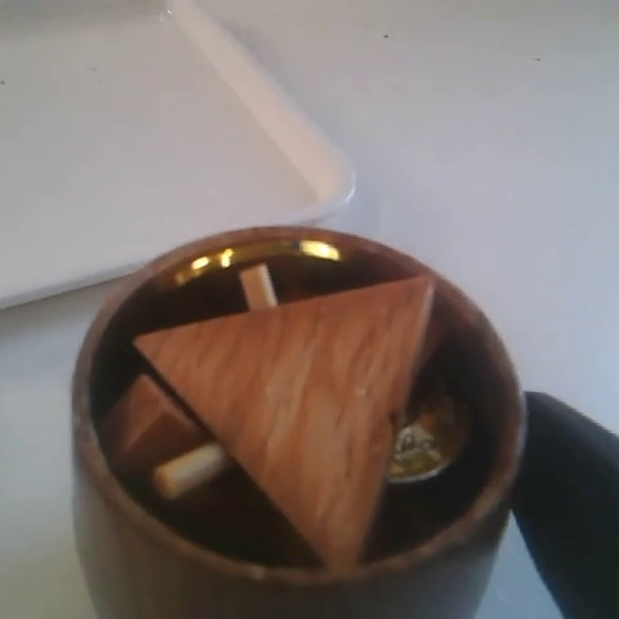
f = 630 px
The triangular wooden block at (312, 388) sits 4 cm from the gripper's fingertips.
